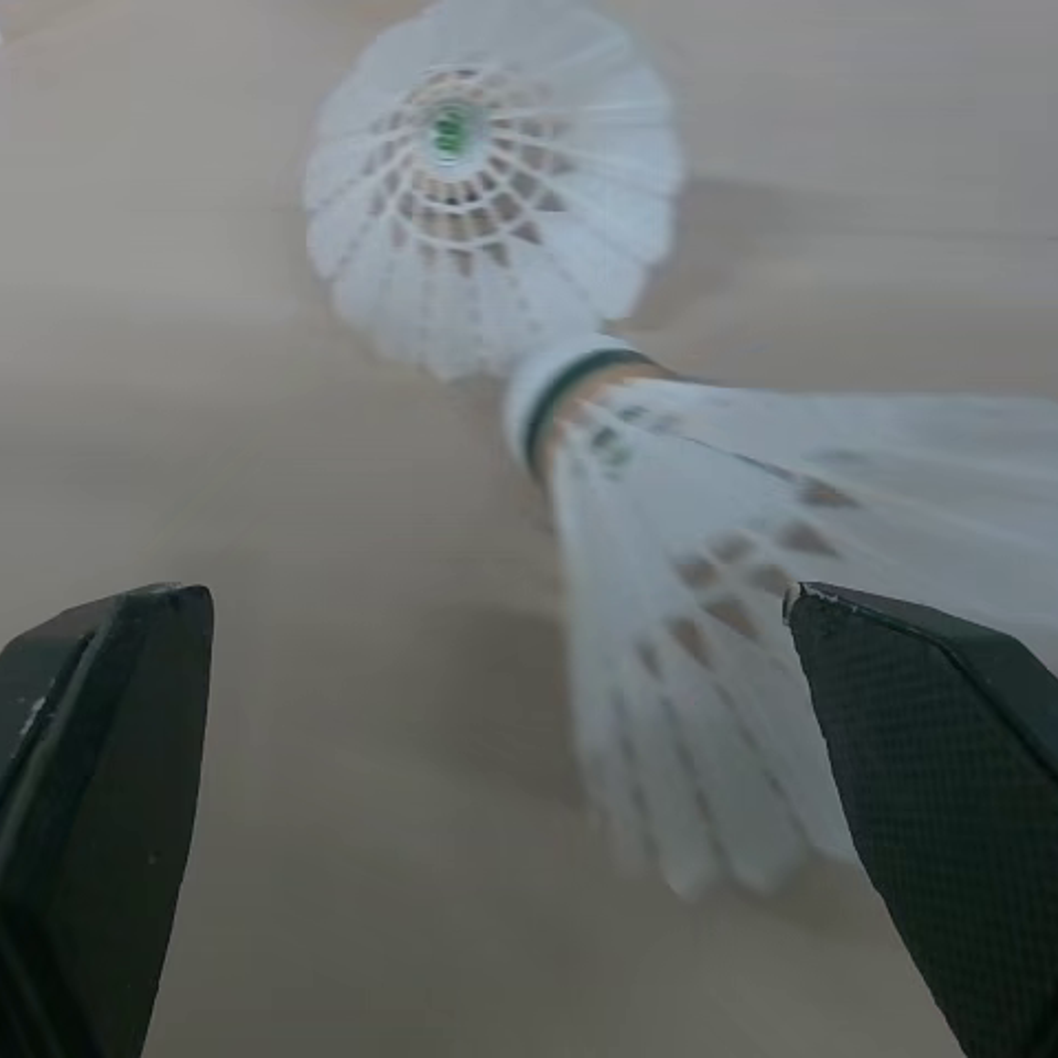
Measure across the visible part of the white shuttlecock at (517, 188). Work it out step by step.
Physical size ≈ 7.4 cm
Edge pixels: (305, 188), (677, 188)
Size in pixels = 677 − 305 = 372 px
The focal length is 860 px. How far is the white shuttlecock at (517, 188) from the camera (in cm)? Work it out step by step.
Distance from the camera = focal length × physical size ÷ size in pixels = 860 × 7.4 ÷ 372 = 17.1 cm
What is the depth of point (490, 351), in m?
0.16
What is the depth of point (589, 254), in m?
0.17
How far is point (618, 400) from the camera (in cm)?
13.3
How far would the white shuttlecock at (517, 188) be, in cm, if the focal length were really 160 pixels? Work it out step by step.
Distance from the camera = focal length × physical size ÷ size in pixels = 160 × 7.4 ÷ 372 = 3.2 cm
